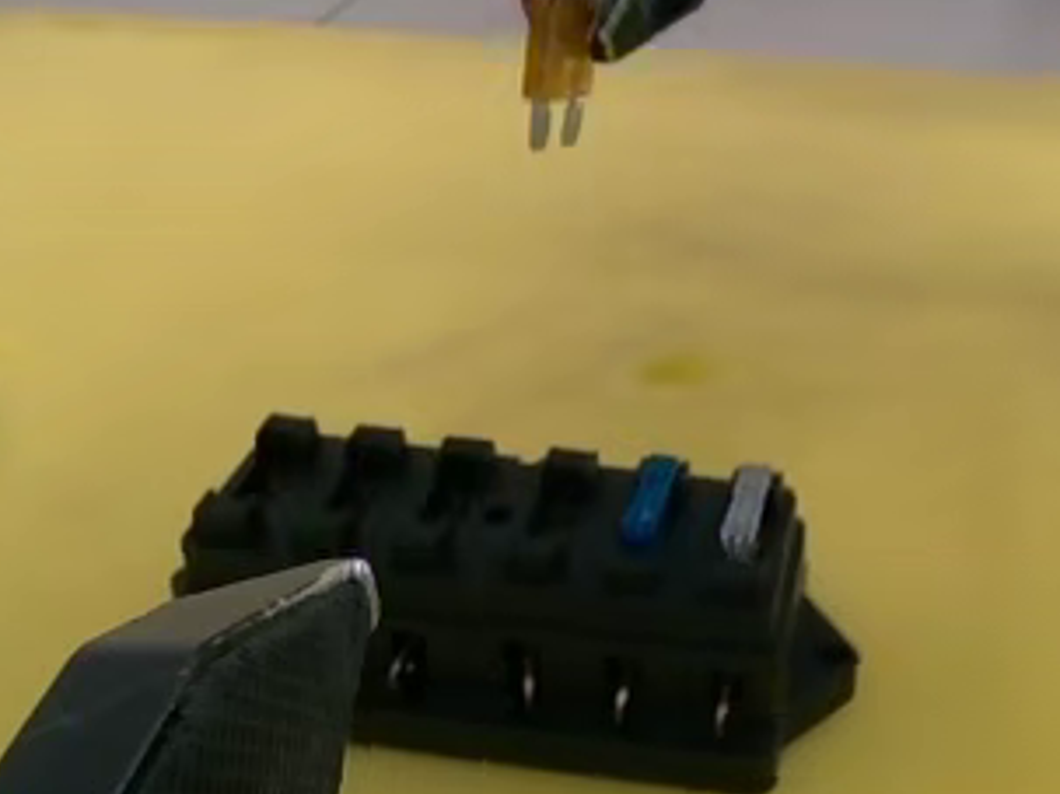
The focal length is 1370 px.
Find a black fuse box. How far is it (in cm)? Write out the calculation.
Location: (585, 617)
Edge pixels: (184, 568), (845, 642)
Span in pixels = sqrt((845 - 184)^2 + (642 - 568)^2) = 665 px
Real span: about 9.9 cm
Distance from the camera = focal length * real span / span in pixels = 1370 * 9.9 / 665 = 20.4 cm
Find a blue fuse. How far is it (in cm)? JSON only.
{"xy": [655, 477], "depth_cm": 20.4}
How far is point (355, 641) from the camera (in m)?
0.097
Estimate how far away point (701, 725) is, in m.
0.192
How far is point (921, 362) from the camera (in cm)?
30.8
